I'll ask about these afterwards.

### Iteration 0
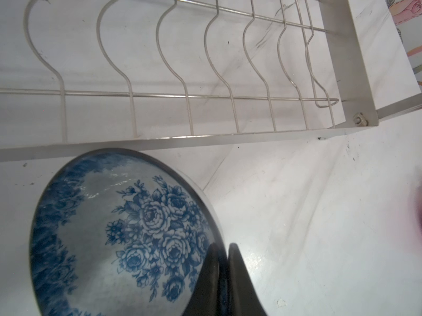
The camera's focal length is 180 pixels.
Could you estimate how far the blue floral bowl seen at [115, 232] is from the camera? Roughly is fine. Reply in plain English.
That's 12 cm.
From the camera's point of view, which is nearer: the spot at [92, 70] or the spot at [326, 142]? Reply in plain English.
Looks like the spot at [92, 70].

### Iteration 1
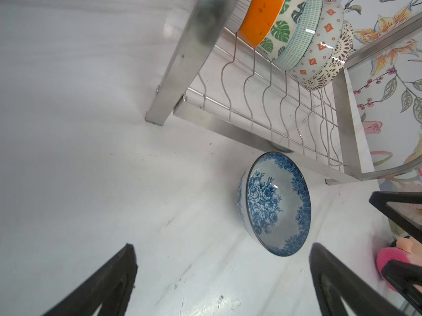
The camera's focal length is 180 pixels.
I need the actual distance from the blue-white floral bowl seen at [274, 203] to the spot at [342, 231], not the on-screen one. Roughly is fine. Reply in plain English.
Just about 23 cm.

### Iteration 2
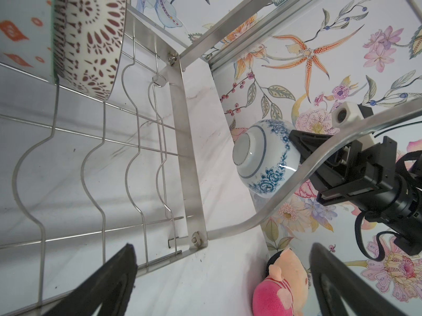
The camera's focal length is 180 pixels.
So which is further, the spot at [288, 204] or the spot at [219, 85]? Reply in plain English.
The spot at [219, 85] is the farther one.
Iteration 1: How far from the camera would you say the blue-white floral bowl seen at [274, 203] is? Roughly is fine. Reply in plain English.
About 27 cm from the camera.

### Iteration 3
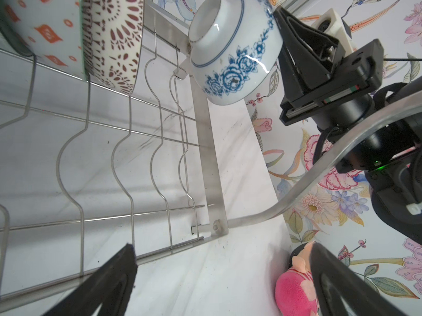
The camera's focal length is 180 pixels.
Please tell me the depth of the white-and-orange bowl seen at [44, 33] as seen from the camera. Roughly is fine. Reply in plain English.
Around 12 cm.
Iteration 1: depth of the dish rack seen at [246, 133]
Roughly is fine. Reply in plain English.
The depth is 20 cm.
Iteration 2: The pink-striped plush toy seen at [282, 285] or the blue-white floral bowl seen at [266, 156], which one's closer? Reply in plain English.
the blue-white floral bowl

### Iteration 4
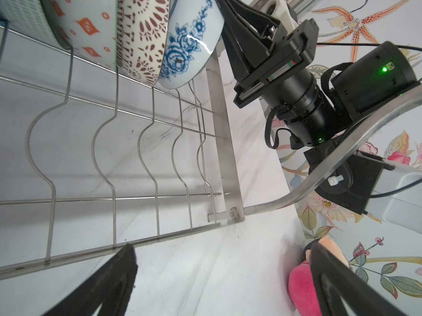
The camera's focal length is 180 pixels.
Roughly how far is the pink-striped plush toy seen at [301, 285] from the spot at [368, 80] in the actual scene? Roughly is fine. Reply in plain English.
The distance is about 34 cm.

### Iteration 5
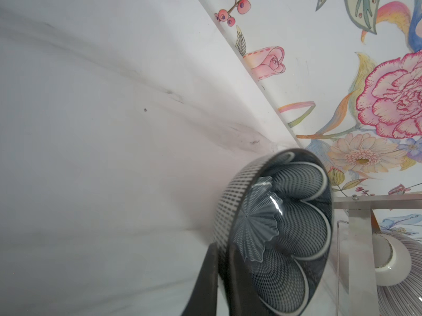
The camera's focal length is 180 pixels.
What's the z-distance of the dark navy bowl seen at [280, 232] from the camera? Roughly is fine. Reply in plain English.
Roughly 16 cm.
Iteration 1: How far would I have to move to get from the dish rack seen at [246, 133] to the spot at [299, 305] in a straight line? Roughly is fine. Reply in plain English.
Best guess: 27 cm.
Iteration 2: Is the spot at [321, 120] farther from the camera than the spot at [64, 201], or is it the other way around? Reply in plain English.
The spot at [321, 120] is the more distant one.
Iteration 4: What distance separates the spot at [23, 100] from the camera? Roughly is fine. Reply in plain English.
The depth is 17 cm.
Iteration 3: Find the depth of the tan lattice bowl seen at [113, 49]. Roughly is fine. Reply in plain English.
The depth is 14 cm.
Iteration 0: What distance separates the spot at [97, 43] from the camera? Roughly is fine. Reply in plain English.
Approximately 16 cm.
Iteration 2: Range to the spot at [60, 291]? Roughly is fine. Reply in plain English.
The depth is 16 cm.
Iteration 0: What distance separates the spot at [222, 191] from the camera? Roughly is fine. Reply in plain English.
Roughly 18 cm.
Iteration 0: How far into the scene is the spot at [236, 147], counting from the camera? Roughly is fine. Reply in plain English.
Close to 19 cm.
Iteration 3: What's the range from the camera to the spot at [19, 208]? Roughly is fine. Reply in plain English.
About 16 cm.
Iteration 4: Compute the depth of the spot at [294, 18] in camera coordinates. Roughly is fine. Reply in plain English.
Estimated at 22 cm.
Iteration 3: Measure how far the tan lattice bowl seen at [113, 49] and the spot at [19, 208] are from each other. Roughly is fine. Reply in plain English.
14 cm
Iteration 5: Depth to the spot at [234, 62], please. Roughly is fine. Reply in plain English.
The depth is 22 cm.
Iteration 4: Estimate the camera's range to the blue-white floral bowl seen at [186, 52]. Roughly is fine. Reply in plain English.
It's 17 cm away.
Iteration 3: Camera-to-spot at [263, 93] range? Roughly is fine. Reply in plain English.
About 57 cm.
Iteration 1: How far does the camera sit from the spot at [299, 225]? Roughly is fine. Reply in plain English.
I'd estimate 24 cm.
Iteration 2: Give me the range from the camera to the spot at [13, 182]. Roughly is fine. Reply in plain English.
The spot at [13, 182] sits about 16 cm away.
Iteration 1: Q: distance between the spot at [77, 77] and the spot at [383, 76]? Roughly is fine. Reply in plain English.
Just about 86 cm.
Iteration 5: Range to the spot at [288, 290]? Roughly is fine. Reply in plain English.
Roughly 13 cm.
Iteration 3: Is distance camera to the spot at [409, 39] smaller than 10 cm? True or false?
False
